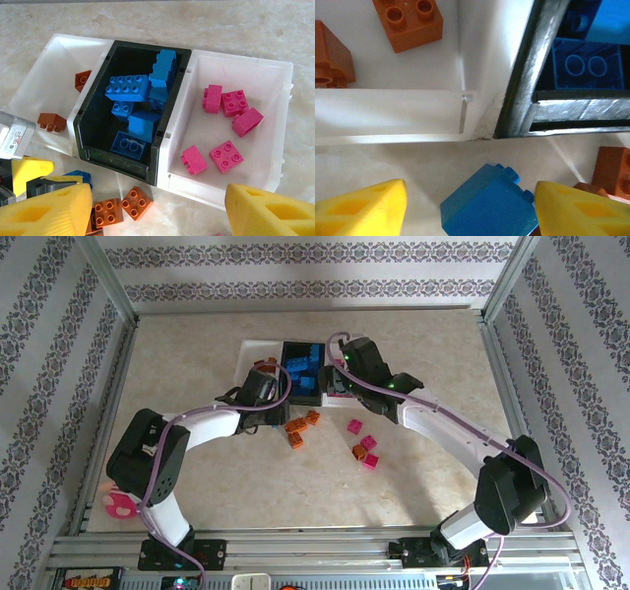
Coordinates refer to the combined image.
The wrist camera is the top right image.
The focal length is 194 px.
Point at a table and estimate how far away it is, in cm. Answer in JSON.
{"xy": [413, 162], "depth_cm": 11.6}
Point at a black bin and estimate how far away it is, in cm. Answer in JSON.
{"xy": [524, 83], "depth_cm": 7.4}
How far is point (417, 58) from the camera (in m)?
0.122
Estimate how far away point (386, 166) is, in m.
0.113
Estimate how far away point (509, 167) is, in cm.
10.0
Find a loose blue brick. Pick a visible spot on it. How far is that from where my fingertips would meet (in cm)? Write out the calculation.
Where the fingertips would meet: pixel (471, 190), depth: about 9.4 cm
Loose blue brick: pixel (484, 209), depth: about 8.9 cm
Forward = object depth - fingertip depth = 8.9 - 9.4 = -0.5 cm
Right of the fingertips: about 0.6 cm
Down from the fingertips: about 0.7 cm
Total distance = sqrt(forward^2 + right^2 + down^2) = sqrt((-0.5)^2 + 0.6^2 + 0.7^2) = 1.0 cm
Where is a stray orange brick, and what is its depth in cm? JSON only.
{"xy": [615, 169], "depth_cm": 12.1}
